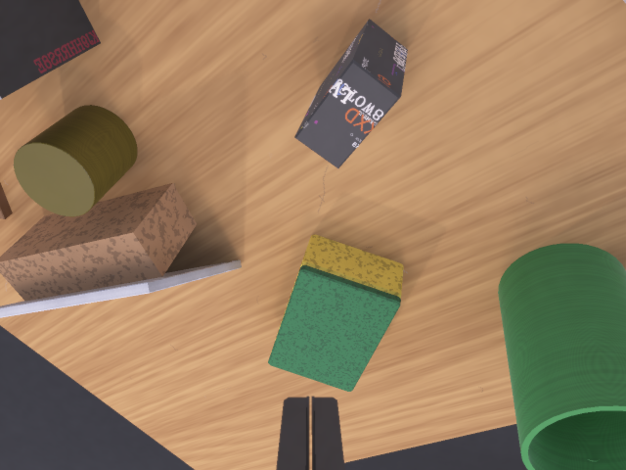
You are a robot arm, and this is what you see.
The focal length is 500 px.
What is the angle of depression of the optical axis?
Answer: 52 deg
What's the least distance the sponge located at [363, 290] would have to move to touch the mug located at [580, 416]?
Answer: 60 millimeters
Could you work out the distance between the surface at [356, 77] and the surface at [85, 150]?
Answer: 155 millimeters
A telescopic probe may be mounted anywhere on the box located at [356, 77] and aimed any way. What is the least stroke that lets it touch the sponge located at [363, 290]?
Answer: 85 millimeters
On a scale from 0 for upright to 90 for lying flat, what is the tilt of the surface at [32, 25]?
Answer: 0 deg
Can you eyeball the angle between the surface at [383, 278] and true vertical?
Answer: 0 deg
